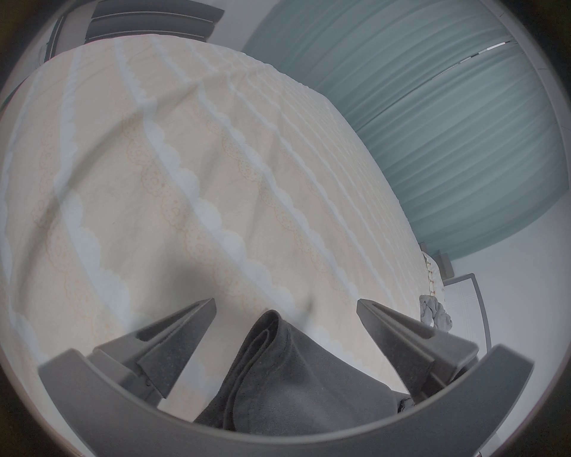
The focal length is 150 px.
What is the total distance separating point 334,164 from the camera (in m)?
0.296

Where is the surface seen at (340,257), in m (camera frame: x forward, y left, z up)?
(0.185, -0.068, -0.036)

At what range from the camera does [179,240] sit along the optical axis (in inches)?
3.14

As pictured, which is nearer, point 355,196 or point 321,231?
point 321,231

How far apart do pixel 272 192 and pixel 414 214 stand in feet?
5.363

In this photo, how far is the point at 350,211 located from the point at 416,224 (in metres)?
1.529

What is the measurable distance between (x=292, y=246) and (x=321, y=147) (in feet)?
0.822

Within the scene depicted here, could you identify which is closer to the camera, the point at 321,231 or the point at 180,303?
the point at 180,303

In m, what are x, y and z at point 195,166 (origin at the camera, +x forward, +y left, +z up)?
(0.102, 0.067, 0.047)

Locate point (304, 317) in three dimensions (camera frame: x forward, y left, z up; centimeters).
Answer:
(12.0, -1.7, -7.5)

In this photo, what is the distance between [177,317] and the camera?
60 mm

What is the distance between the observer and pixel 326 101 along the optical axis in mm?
781

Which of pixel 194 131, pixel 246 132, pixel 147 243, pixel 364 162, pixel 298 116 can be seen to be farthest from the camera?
pixel 364 162

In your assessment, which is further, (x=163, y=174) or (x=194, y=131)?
(x=194, y=131)

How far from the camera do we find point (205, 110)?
0.409ft

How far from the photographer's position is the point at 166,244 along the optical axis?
74mm

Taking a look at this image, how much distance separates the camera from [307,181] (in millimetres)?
199

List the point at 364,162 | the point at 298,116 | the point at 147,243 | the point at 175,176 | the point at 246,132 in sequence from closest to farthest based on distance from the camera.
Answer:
the point at 147,243 → the point at 175,176 → the point at 246,132 → the point at 298,116 → the point at 364,162

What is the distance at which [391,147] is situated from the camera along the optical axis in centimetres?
103.5

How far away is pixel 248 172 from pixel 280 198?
41 mm

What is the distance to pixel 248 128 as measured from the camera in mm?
160

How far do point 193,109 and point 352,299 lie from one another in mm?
277

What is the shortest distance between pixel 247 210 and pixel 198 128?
0.295ft
